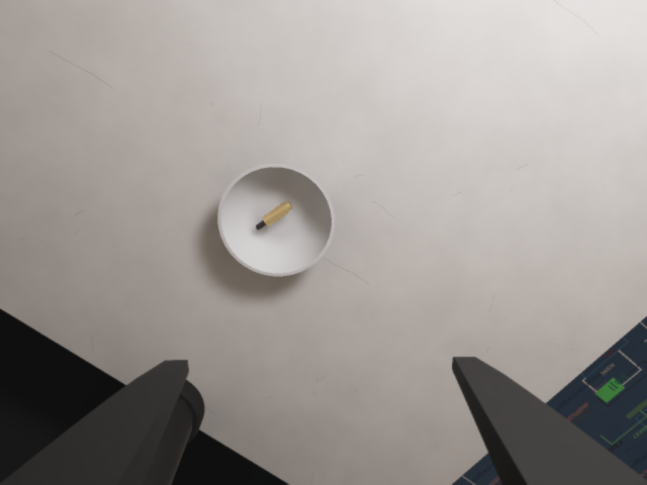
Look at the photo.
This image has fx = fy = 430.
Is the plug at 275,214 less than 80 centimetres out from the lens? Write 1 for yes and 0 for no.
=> 1
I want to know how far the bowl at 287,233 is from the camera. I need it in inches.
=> About 16 inches.
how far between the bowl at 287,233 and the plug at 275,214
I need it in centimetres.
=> About 3 centimetres.
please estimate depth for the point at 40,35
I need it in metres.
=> About 0.36 metres.
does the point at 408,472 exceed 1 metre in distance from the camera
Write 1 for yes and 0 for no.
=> 0
